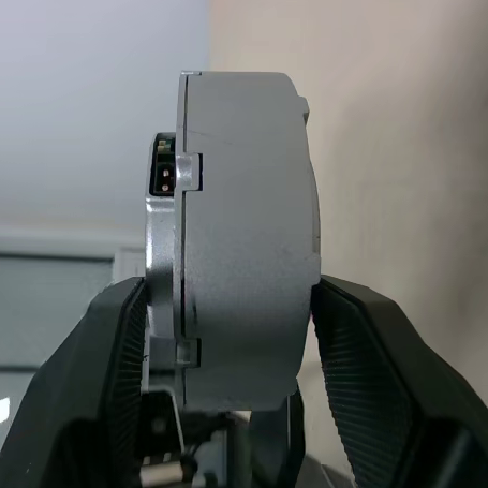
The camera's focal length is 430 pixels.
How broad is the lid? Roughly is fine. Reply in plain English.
A grasp on the lid requires a jaw opening of about 3cm.
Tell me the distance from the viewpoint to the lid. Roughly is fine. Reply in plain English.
The lid lies at roughly 9cm from the camera.
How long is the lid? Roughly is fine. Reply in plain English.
Measured along its longest side, the lid is about 9cm.
